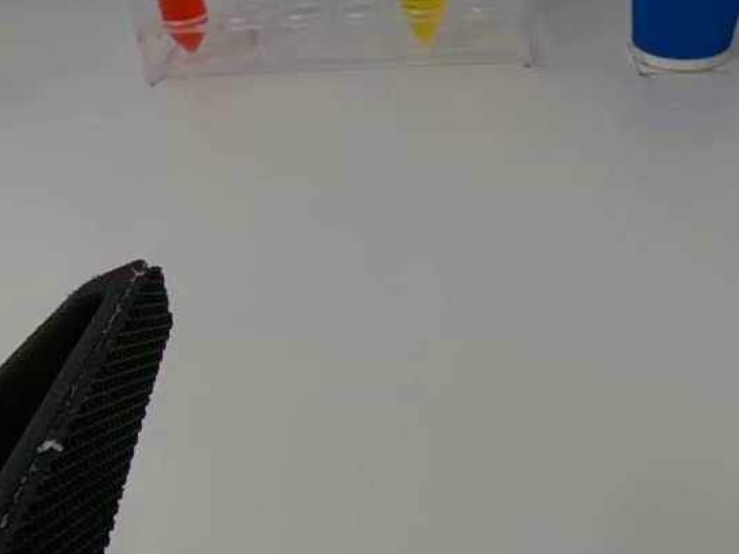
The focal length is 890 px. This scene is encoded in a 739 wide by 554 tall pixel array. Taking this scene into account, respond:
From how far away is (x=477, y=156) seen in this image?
1.482ft

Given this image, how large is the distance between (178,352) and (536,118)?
0.797 ft

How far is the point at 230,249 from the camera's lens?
40.0 cm

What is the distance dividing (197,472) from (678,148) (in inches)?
11.41

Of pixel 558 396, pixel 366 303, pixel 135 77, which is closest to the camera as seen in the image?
pixel 558 396

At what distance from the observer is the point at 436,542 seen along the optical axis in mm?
259

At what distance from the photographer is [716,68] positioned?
51.8cm

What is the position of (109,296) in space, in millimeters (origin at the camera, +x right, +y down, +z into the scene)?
(-32, 3, 115)

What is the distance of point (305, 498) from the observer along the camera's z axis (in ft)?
0.91

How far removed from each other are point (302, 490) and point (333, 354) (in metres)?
0.07

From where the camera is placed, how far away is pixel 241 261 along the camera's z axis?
1.283ft

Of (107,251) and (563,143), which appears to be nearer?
(107,251)

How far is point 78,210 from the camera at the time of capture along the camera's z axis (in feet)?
1.44

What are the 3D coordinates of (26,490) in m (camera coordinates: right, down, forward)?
(-0.032, 0.020, 0.086)

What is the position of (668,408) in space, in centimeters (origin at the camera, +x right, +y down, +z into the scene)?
(10.2, 4.5, 29.4)

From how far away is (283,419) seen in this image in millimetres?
308

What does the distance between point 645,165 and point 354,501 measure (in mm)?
244

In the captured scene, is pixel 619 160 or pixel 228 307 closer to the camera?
pixel 228 307

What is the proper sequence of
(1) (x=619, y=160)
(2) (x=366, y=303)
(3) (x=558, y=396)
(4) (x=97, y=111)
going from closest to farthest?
(3) (x=558, y=396) → (2) (x=366, y=303) → (1) (x=619, y=160) → (4) (x=97, y=111)

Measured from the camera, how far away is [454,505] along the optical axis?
270 millimetres

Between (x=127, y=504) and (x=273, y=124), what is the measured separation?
0.27 m

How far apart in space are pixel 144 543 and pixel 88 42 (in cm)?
44.7

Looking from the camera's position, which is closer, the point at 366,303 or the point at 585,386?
the point at 585,386
